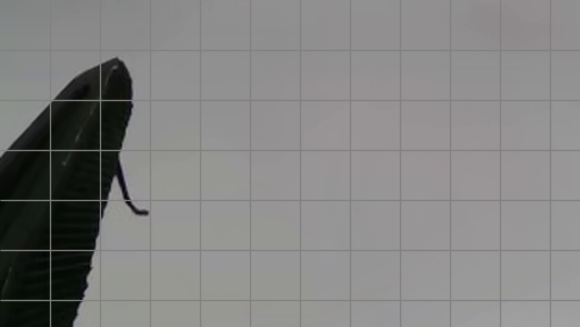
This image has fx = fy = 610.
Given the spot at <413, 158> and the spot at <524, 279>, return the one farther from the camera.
Farther: the spot at <413, 158>
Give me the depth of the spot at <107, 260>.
Somewhere near 11.1in.
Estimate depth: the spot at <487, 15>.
The spot at <487, 15> sits about 15.8in away.
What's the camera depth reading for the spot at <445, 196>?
That's 11.6in.
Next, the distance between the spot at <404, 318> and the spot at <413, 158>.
Looks like 3.6in.
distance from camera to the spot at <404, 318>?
9.9in.
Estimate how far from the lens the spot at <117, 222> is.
It's 11.6in away.
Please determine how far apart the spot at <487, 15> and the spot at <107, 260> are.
It's about 11.2in.
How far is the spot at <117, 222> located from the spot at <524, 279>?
That's roughly 7.3in.
